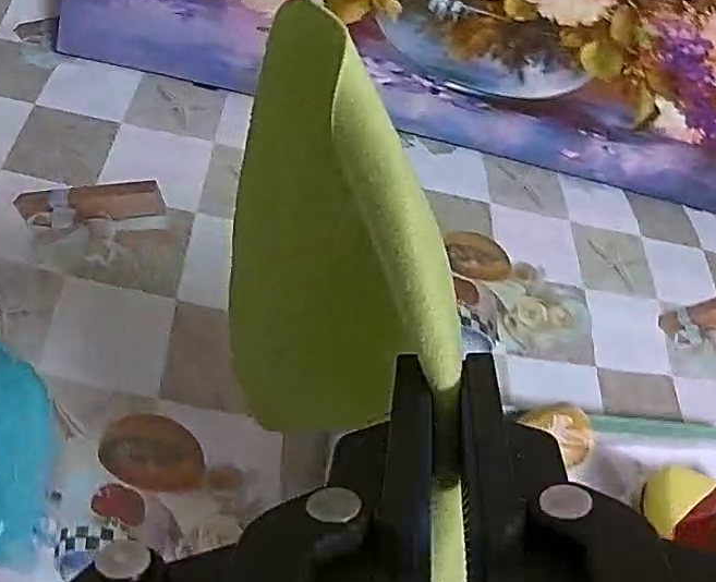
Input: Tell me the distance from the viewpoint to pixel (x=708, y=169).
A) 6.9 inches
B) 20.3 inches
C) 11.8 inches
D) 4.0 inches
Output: B)
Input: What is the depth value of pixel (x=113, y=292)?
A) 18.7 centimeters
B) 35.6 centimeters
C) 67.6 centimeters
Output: B)
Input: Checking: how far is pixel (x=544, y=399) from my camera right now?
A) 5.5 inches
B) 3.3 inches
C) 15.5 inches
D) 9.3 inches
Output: C)
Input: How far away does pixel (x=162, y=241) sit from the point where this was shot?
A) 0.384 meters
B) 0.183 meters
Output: A)
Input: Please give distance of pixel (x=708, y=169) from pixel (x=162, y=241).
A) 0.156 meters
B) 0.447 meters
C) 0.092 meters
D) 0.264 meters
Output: B)
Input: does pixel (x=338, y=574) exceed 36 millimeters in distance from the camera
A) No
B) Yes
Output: B)
